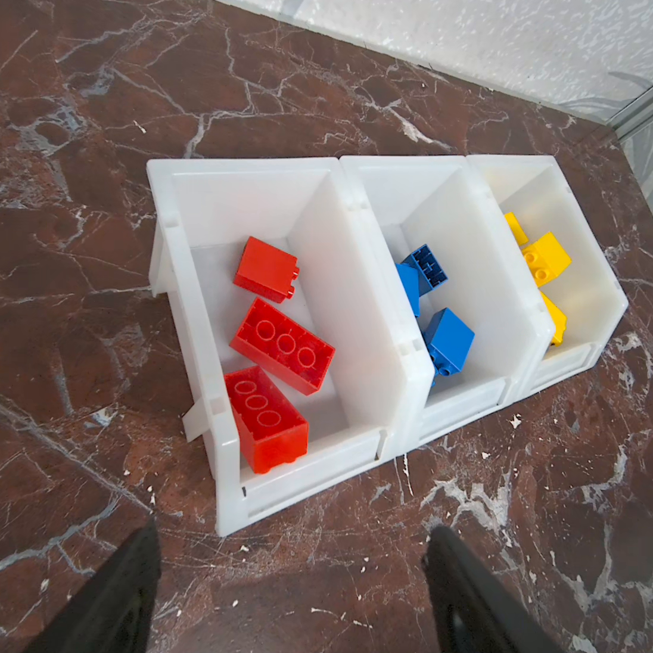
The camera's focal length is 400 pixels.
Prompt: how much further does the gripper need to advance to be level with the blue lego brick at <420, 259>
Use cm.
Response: 25.0 centimeters

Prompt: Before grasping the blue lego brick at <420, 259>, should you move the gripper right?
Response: Yep

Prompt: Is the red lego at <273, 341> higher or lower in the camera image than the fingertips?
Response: Higher

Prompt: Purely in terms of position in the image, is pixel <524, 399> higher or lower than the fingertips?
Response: Higher

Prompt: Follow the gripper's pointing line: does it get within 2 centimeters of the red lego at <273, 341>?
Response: Nope

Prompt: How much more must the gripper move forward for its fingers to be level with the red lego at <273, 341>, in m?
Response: 0.173 meters

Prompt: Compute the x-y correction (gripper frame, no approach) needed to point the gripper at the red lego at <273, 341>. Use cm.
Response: Left 1.0 centimeters, down 4.4 centimeters

